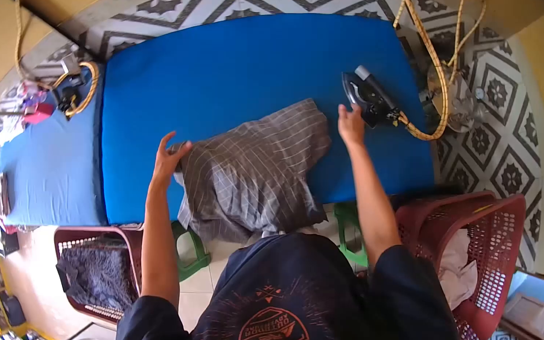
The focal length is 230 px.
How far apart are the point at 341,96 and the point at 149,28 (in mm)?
750

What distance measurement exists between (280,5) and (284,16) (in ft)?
0.270

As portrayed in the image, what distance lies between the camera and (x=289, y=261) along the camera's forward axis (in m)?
0.365

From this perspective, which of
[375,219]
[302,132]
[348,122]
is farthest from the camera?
[302,132]

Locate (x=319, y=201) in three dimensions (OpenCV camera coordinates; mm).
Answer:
(141, 91, 653)

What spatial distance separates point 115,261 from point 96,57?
2.654ft

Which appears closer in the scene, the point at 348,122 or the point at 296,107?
the point at 348,122

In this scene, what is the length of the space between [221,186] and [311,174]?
0.833 feet

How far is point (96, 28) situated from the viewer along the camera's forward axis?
49.1 cm

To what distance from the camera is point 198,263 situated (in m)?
1.101

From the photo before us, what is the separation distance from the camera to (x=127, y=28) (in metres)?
0.564

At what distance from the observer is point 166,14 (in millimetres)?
574

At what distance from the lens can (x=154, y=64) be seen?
2.337 ft

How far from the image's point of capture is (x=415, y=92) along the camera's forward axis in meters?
0.675

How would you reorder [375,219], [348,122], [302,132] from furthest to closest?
[302,132] > [348,122] > [375,219]

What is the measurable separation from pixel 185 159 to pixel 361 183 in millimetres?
421

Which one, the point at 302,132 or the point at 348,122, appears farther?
the point at 302,132

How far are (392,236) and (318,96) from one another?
57.8 centimetres

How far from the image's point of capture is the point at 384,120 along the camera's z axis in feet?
2.114

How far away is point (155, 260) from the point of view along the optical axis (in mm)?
360

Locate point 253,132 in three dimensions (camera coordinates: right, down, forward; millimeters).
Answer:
(-52, -105, 625)

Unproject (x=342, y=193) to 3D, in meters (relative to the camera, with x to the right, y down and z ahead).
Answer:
(0.222, 0.072, 0.676)

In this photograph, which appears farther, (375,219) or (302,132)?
(302,132)
